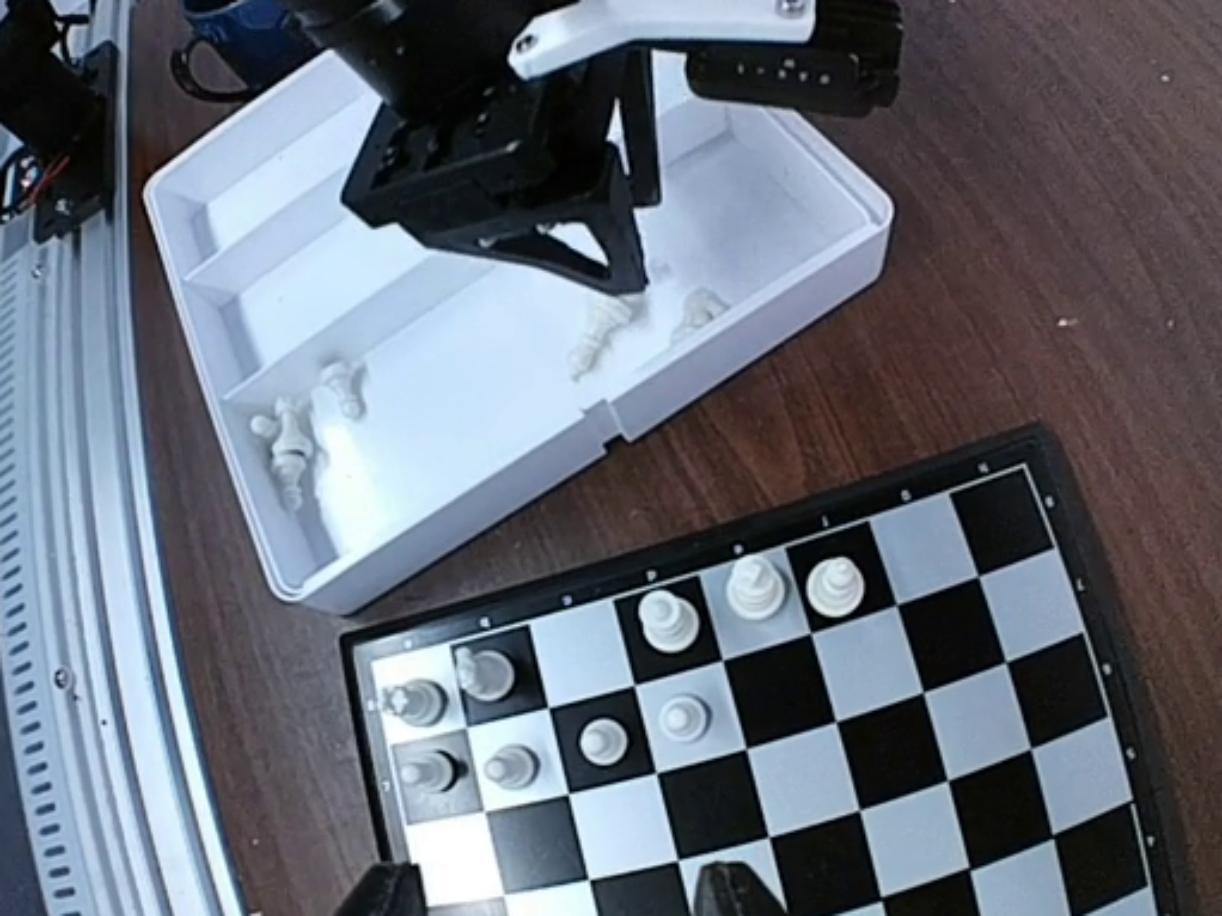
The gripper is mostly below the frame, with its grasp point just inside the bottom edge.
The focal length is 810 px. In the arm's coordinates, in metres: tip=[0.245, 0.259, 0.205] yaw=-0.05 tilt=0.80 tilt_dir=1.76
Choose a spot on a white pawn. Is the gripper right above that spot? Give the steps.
White pawn: at (833, 587)
Going straight down, the gripper lands at: (685, 815)
Gap right in the picture ≈ 0.054 m
Gap up in the picture ≈ 0.073 m
Picture right, in the arm's axes = (cos(yaw), sin(yaw)) = (cos(-0.05), sin(-0.05)) = (0.999, -0.050)
Picture up, in the arm's axes = (-sin(yaw), cos(yaw)) = (0.050, 0.999)
Move = gap right × picture right + gap up × picture up = 0.054 × (0.999, -0.050) + 0.073 × (0.050, 0.999) = (0.058, 0.070) m
Target = tip + move = (0.245, 0.259) + (0.058, 0.070) = (0.303, 0.329) m
Distance to move = √(0.058² + 0.070²) = 0.091 m
Lined up (within 0.02 m)? 0.091 ≥ 0.02, so no
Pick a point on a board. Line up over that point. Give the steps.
Board: at (929, 766)
Going straight down, the gripper lands at: (685, 815)
Gap right in the picture ≈ 0.084 m
Gap up in the picture ≈ 0.010 m
Picture right, in the arm's axes = (cos(yaw), sin(yaw)) = (cos(-0.05), sin(-0.05)) = (0.999, -0.050)
Picture up, in the arm's axes = (-sin(yaw), cos(yaw)) = (0.050, 0.999)
Move = gap right × picture right + gap up × picture up = 0.084 × (0.999, -0.050) + 0.010 × (0.050, 0.999) = (0.084, 0.006) m
Target = tip + move = (0.245, 0.259) + (0.084, 0.006) = (0.329, 0.265) m
Distance to move = √(0.084² + 0.006²) = 0.084 m
Already lined up (within 0.02 m)? 0.084 ≥ 0.02, so no
